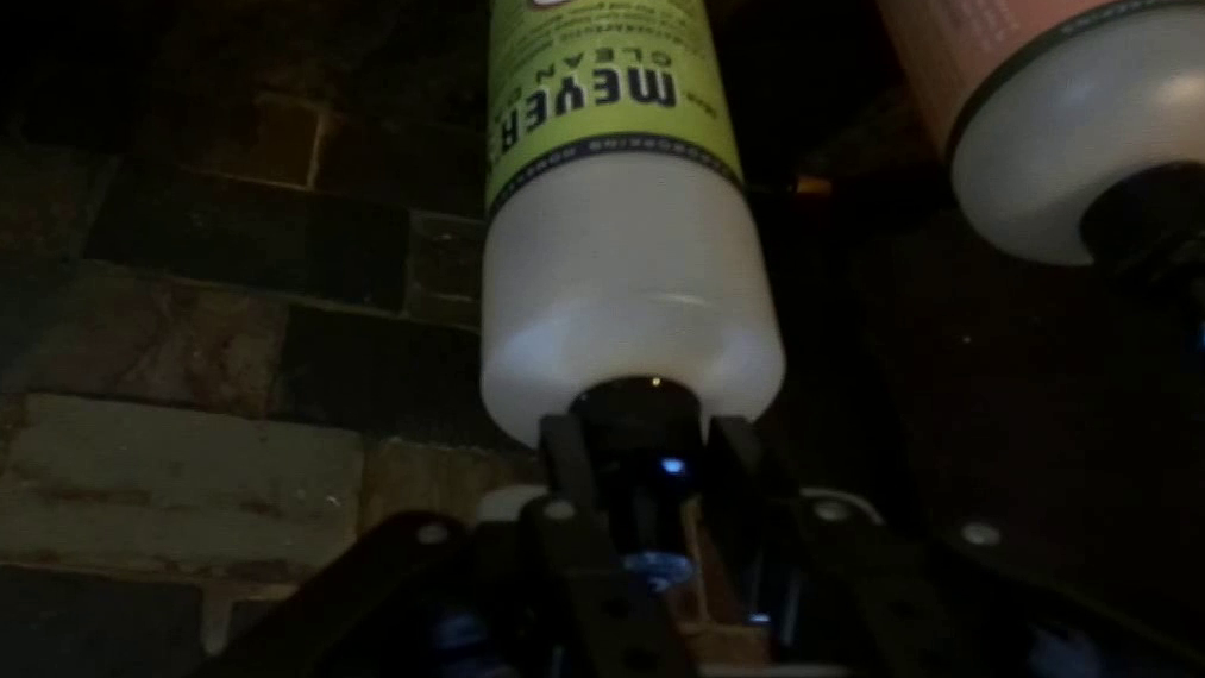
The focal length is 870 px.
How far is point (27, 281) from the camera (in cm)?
26.0
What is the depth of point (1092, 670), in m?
0.106
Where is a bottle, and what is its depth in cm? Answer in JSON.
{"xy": [626, 295], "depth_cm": 16.3}
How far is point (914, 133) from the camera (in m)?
0.340
